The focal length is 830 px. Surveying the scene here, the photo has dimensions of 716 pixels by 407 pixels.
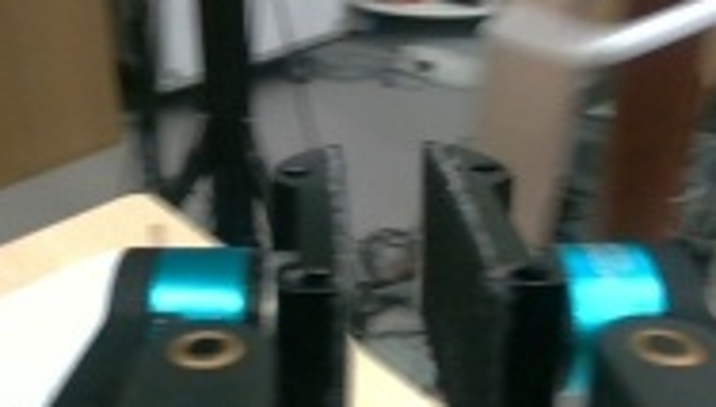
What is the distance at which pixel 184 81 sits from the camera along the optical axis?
7.678ft

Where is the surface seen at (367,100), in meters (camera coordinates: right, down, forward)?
(0.025, -0.325, 2.622)

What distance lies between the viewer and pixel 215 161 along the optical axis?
1652 millimetres

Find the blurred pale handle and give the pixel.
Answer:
(527,55)

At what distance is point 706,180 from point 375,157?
0.880 meters

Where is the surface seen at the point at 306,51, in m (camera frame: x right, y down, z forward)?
(-0.182, -0.524, 2.835)

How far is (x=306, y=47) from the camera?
278.1 centimetres

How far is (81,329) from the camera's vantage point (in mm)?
672

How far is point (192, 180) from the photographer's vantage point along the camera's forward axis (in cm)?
165.3

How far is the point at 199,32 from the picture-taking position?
5.084 feet

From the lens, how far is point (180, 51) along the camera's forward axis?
88.80 inches

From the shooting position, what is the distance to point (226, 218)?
1.723 metres
